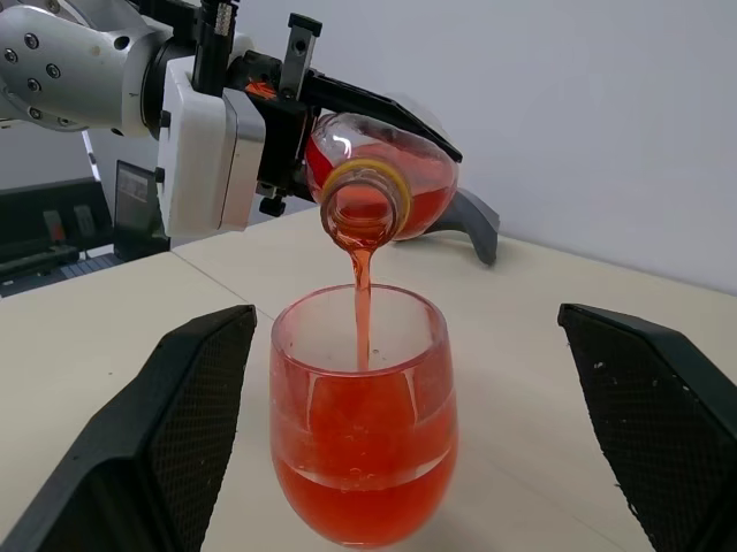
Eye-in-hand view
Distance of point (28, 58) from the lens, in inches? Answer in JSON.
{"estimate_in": 8}

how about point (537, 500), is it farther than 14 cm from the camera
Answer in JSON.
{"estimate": true}

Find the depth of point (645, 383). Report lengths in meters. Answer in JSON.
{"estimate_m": 0.07}

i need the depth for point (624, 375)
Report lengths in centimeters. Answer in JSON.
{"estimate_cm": 8}

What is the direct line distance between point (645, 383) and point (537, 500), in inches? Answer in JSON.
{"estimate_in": 10}

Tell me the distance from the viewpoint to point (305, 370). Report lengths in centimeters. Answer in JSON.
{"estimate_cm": 16}

